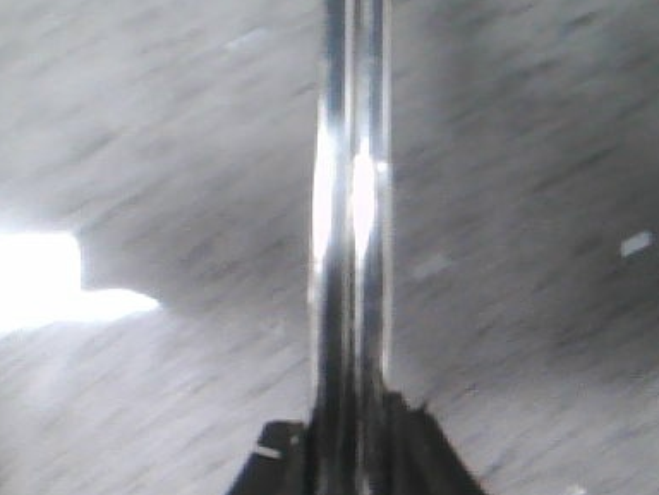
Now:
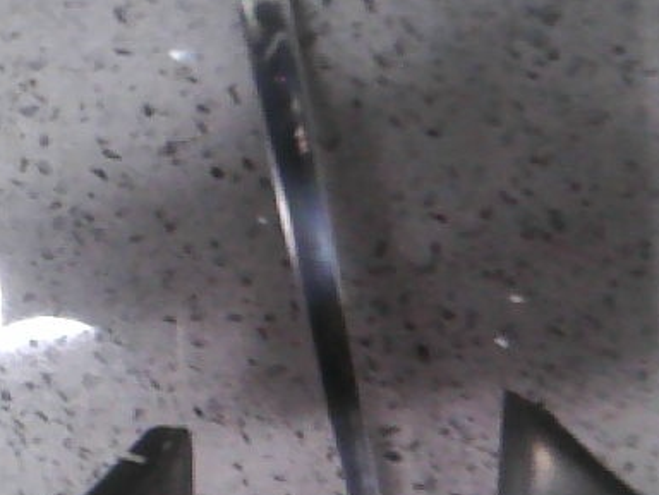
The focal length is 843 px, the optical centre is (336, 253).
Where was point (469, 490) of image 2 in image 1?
out of view
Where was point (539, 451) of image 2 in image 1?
on the gripper
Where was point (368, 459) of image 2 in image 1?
out of view
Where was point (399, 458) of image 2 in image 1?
out of view
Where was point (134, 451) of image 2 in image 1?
on the gripper
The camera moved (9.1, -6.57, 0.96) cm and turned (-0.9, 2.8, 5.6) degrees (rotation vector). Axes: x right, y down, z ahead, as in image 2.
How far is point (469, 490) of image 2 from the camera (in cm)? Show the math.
In image 1: out of view, so can't triangulate
Depth by eye ≈ 16.1 cm
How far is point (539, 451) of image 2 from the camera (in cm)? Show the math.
In image 1: it moves with the camera, so can't triangulate
Depth by eye ≈ 9.9 cm
